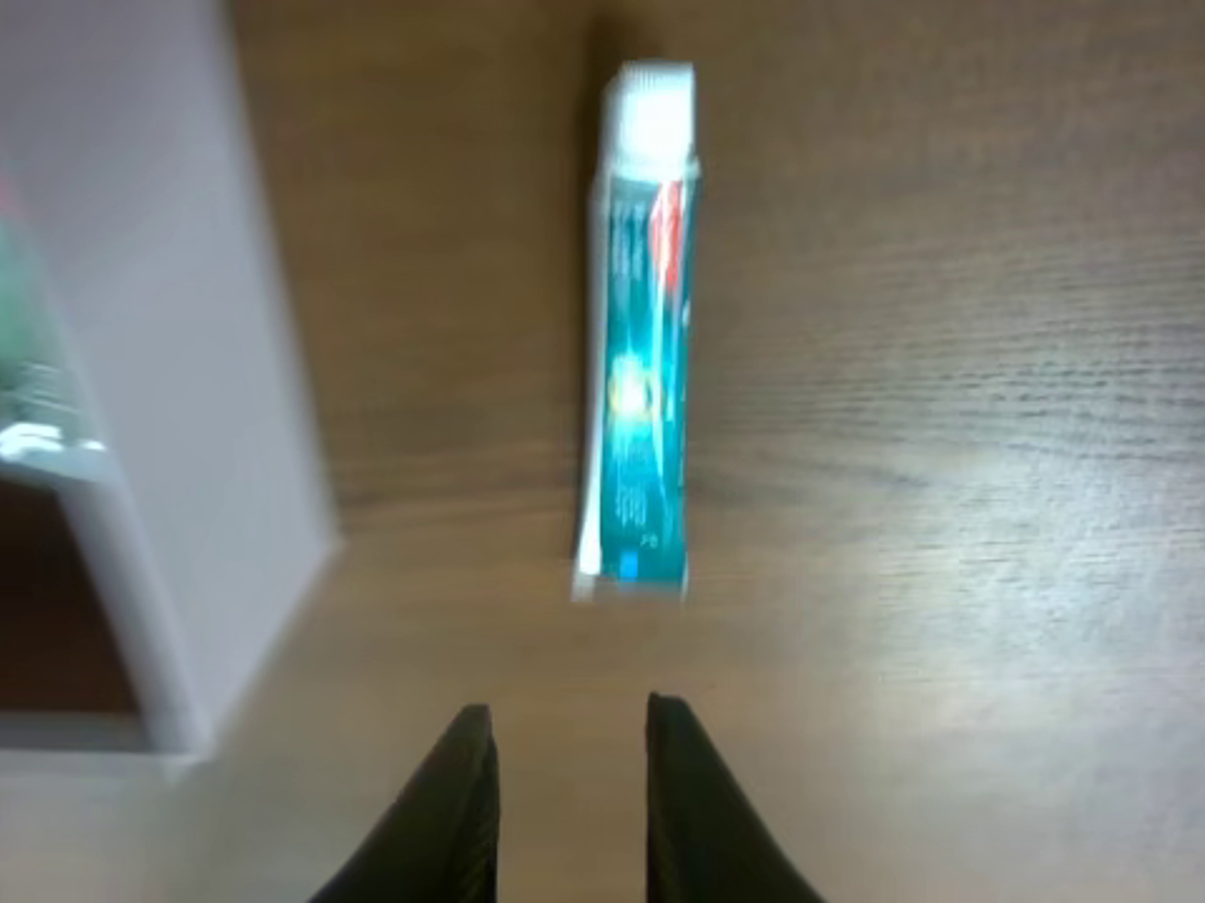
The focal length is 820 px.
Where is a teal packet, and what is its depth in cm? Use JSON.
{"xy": [633, 505], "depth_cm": 24.4}
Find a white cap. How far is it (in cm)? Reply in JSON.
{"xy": [653, 86], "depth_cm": 19.3}
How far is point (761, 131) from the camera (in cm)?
20.3
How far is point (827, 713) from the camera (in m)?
0.29
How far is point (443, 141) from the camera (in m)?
0.21
